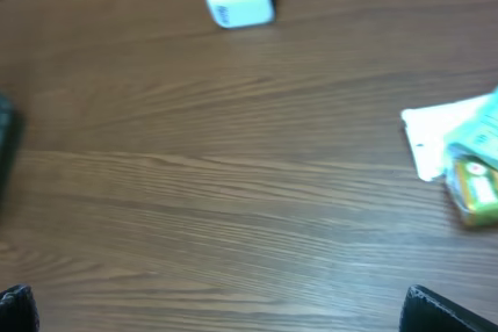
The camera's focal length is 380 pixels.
Q: Estimate the distance between the camera and the green packet. Report lengths in inches.
A: 12.6
Q: Looking down from my wrist, is the green packet off to my left? Write 1 for yes and 0 for no.
A: 0
